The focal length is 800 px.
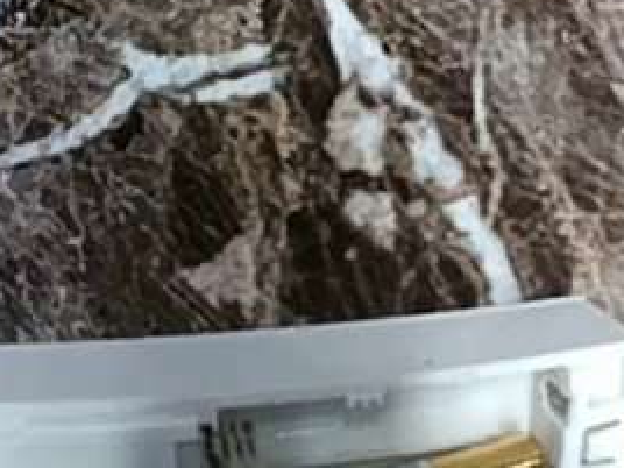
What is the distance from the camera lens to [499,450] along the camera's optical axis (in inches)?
4.13

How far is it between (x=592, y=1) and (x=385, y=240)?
2.07 inches

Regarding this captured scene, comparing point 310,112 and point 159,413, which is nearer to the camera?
point 159,413

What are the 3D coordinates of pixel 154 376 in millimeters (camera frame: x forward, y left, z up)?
(99, 20, -18)

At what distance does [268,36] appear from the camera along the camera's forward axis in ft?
0.45

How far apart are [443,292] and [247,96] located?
48 mm

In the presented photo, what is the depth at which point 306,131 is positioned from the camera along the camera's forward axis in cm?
13.7

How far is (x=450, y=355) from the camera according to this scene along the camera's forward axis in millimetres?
104

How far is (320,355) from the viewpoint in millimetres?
105

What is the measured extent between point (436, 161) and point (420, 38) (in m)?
0.02

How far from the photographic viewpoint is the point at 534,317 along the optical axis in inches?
4.46

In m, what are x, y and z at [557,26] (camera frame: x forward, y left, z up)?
(0.122, -0.040, 0.033)

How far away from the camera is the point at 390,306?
0.14 m

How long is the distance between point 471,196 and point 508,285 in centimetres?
1.6

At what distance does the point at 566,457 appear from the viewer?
10.3cm

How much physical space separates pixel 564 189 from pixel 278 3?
59 millimetres

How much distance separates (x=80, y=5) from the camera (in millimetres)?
148

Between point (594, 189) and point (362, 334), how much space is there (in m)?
0.04

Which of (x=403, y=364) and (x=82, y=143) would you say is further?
(x=82, y=143)

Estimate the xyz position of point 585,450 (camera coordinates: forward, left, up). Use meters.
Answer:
(0.104, -0.038, -0.030)
